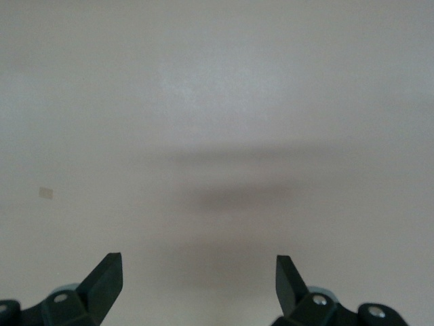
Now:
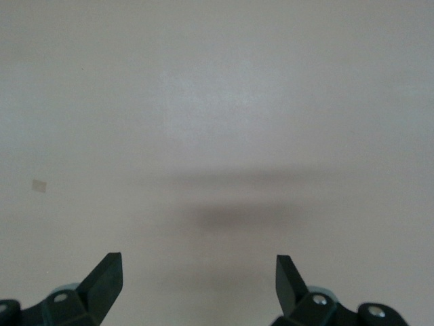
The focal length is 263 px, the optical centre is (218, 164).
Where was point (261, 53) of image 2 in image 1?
[260, 60]
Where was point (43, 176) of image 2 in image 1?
[50, 184]
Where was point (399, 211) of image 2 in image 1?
[395, 212]
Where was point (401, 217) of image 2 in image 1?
[396, 217]
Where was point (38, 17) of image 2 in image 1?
[37, 27]
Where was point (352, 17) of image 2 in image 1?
[351, 22]
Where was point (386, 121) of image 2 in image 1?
[384, 126]
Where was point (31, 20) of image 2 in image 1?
[30, 30]
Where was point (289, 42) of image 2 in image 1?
[288, 48]
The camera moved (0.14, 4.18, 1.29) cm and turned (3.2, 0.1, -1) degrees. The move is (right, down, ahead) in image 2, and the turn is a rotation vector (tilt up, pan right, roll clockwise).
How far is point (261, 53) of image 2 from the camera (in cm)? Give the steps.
In image 1: (260, 60)
Lens distortion: small
Without the rotation = (260, 60) rotated by (-3.2, -0.1, 1) degrees = (260, 77)
Parallax in y = 77 - 53 = 24 px
Pixels from centre = 77 - 164 = -87 px
Depth = (focal length * move down - pixels from centre * move ahead) / parallax = (263 * 4.18 - (-87) * 1.29) / 24 = (1099.34 - (-112.23)) / 24 = 1211.57 / 24 = 50.5 cm
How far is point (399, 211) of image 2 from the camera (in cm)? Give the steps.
In image 1: (395, 212)
Lens distortion: small
Without the rotation = (395, 212) rotated by (-3.2, -0.1, 1) degrees = (395, 230)
Parallax in y = 230 - 211 = 19 px
Pixels from centre = 230 - 164 = 66 px
Depth = (focal length * move down - pixels from centre * move ahead) / parallax = (263 * 4.18 - 66 * 1.29) / 19 = (1099.34 - 85.14) / 19 = 1014.2 / 19 = 53.4 cm
